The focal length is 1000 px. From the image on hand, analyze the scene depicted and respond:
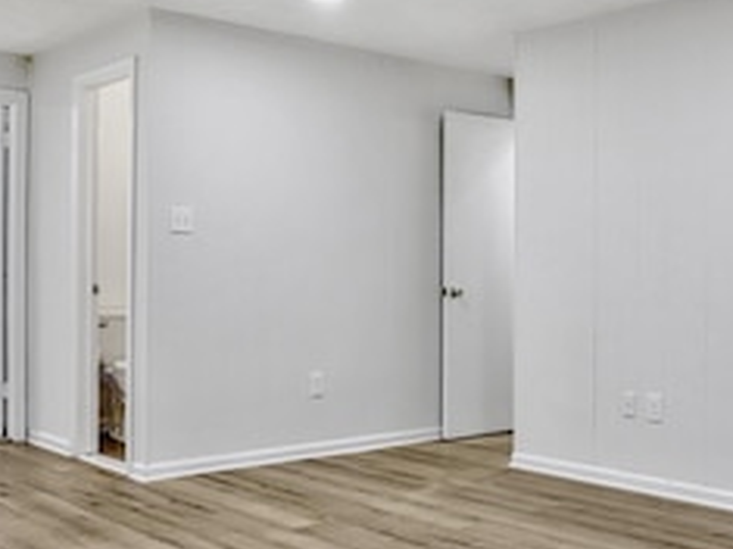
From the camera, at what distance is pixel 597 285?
16.1 feet

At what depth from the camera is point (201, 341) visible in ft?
17.0

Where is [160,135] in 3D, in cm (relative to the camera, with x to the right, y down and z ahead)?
(-100, -68, 505)

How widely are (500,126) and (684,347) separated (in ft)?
7.98

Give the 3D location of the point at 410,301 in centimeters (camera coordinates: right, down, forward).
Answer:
(28, 17, 606)

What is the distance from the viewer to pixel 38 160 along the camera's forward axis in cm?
606

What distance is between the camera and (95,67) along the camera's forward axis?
18.0 ft

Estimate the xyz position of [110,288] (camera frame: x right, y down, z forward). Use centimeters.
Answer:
(-156, 10, 630)

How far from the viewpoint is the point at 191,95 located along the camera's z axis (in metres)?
5.19

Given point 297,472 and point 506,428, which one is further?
point 506,428

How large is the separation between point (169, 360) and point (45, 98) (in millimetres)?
1948

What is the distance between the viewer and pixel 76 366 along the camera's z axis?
5.61 m

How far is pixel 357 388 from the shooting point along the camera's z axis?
19.0 feet

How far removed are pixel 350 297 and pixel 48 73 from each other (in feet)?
7.20

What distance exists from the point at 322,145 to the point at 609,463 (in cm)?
235

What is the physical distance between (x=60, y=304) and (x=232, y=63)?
168cm

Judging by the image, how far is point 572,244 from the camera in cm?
503

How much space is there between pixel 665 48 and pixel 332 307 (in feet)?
7.48

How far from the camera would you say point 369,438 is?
5.85m

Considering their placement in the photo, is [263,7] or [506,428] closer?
[263,7]

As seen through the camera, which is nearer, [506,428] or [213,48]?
[213,48]
